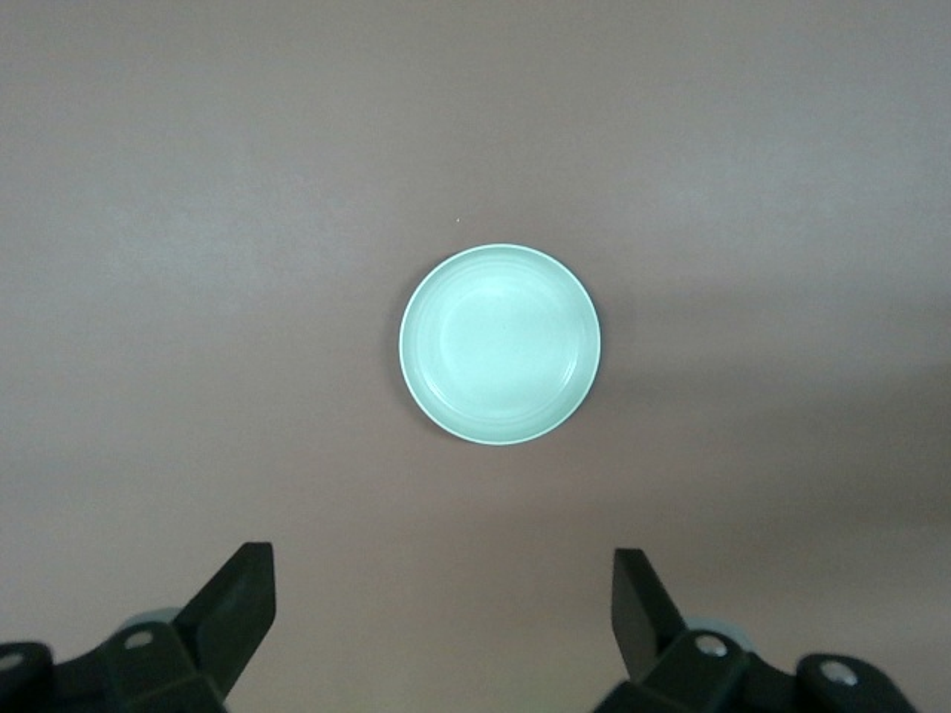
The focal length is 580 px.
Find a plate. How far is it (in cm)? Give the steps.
Pixel: (500, 333)
Endpoints: (500, 244), (500, 444)
Span in pixels = 444 - 244 = 200 px
Physical span ~ 18.3 cm
Distance from the camera = focal length * physical span / span in pixels = 580 * 18.3 / 200 = 53.1 cm
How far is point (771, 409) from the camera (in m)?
0.54
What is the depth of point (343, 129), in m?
0.51
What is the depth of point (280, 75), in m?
0.50
